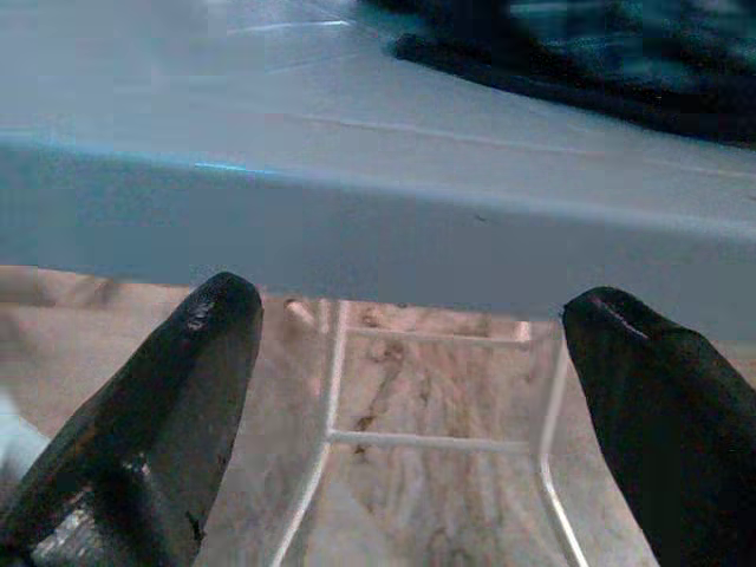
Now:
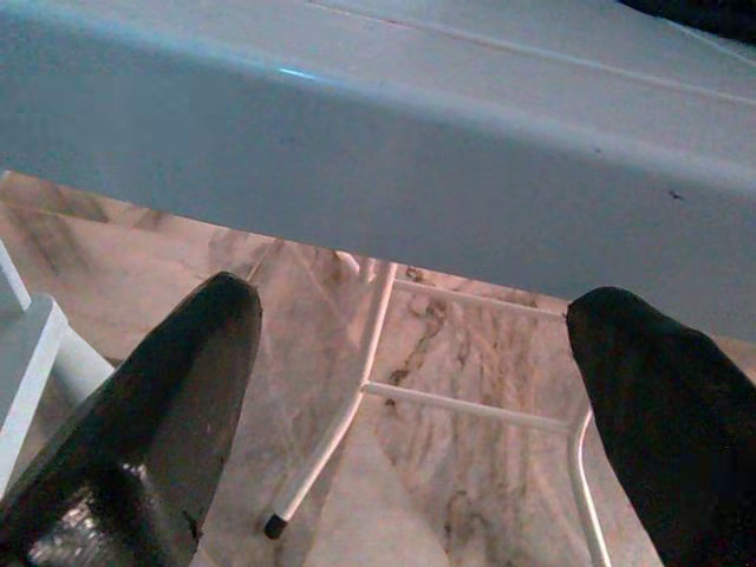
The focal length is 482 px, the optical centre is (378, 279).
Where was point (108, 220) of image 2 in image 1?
[53, 303]
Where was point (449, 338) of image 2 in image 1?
[409, 378]
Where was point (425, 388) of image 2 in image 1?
[392, 430]
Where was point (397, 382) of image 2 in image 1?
[363, 429]
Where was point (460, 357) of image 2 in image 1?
[422, 395]
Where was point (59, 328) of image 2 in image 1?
[9, 420]
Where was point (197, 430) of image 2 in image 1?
on the gripper
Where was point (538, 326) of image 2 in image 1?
[493, 355]
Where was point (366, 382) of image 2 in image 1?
[333, 431]
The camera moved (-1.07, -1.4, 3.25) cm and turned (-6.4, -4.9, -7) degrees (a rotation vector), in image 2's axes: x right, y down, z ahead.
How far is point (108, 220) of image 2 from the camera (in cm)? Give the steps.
Match in image 1: (53, 303)
Lens distortion: small
Without the rotation = (53, 303) rotated by (6.4, 4.9, 7) degrees = (111, 214)
Disparity in y = 214 - 220 = -6 px, too small to triangulate
Depth ≈ 108.9 cm
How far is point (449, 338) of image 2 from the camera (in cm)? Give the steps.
Match in image 1: (409, 378)
Lens distortion: small
Without the rotation = (409, 378) rotated by (6.4, 4.9, 7) degrees = (441, 329)
Disparity in y = 329 - 338 = -9 px, too small to triangulate
Depth ≈ 98.2 cm
